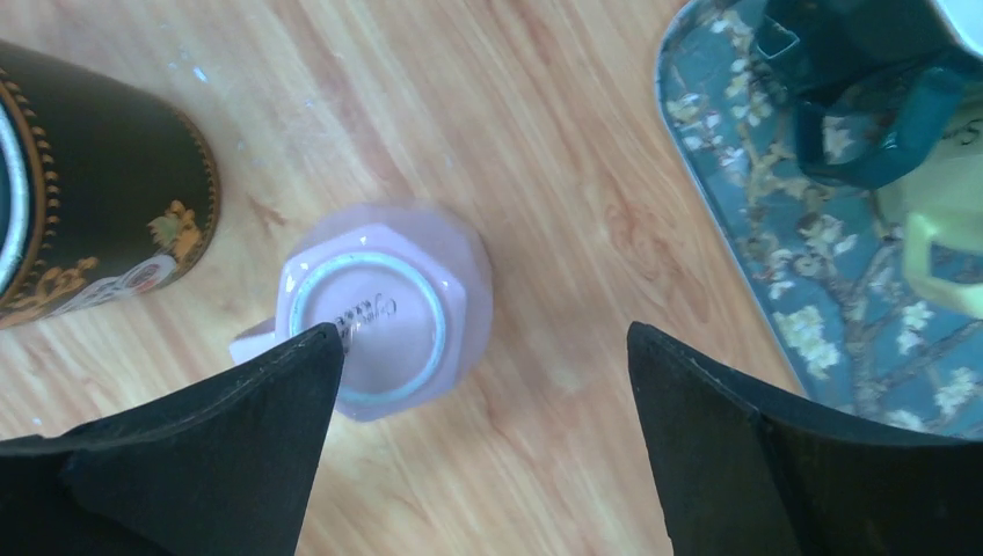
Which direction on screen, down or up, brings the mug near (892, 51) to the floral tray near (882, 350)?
Down.
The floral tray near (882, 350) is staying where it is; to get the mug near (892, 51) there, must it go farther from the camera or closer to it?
Farther.
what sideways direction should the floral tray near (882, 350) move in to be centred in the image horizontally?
Left.
